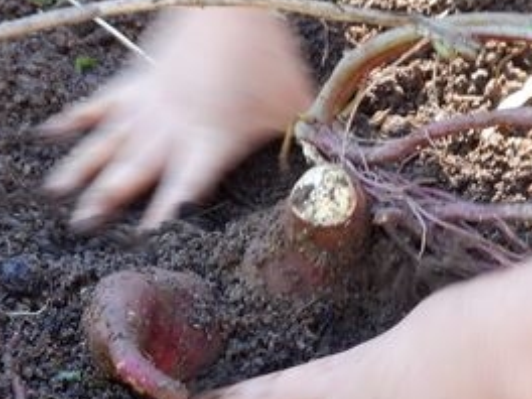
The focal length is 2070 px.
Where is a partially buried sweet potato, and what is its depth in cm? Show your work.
Location: (154, 331)
Opposite edges: (91, 299), (212, 361)
Span in the image = sqrt((212 - 91)^2 + (361 - 299)^2) = 136 px
Real span ≈ 5.3 cm
Depth = focal length * real span / span in the image = 2070 * 5.3 / 136 = 80.7 cm
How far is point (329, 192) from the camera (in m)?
0.80
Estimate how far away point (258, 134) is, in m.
0.91
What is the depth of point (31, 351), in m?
0.82
